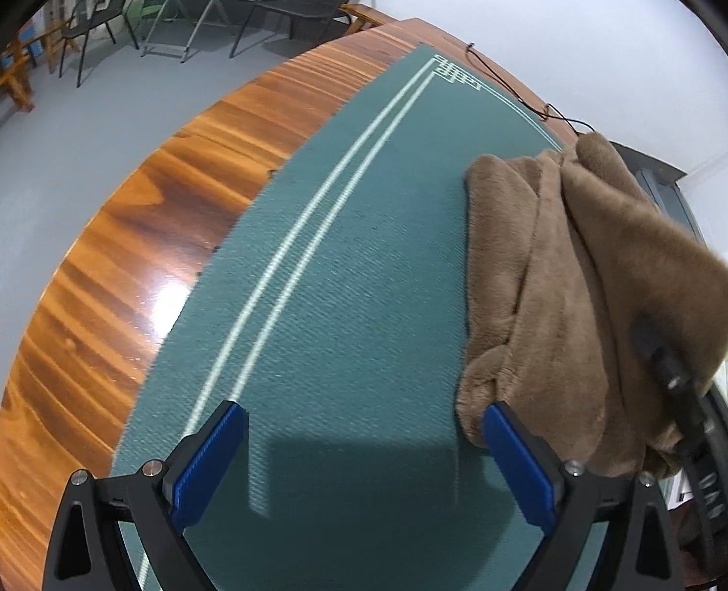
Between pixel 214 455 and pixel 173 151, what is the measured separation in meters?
0.173

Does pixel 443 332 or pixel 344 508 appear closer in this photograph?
pixel 344 508

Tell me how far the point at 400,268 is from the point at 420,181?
7.5cm

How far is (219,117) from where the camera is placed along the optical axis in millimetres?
163

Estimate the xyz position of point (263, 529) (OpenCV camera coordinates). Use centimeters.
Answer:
(-4.5, 10.3, 9.7)

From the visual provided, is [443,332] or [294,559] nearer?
[294,559]

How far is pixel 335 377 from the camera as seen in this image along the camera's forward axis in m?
0.133

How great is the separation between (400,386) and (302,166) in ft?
0.451

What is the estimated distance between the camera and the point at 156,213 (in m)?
0.128

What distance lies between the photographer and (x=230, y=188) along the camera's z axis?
147 mm

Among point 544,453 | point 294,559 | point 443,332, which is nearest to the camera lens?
point 544,453

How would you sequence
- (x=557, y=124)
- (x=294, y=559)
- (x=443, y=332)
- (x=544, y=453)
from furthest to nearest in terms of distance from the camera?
(x=557, y=124), (x=443, y=332), (x=294, y=559), (x=544, y=453)

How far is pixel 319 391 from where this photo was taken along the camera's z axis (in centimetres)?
12.9

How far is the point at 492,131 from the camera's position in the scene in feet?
0.906

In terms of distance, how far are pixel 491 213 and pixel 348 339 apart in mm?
123

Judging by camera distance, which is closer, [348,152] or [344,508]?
[344,508]

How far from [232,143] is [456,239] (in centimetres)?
15.8

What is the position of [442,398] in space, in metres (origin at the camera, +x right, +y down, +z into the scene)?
(0.042, 0.054, 0.149)

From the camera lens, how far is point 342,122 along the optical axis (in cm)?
19.4

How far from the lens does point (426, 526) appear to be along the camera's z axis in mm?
121

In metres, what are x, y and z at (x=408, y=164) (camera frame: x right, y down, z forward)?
(0.031, -0.094, 0.199)

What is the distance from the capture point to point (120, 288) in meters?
0.110

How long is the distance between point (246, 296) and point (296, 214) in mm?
53
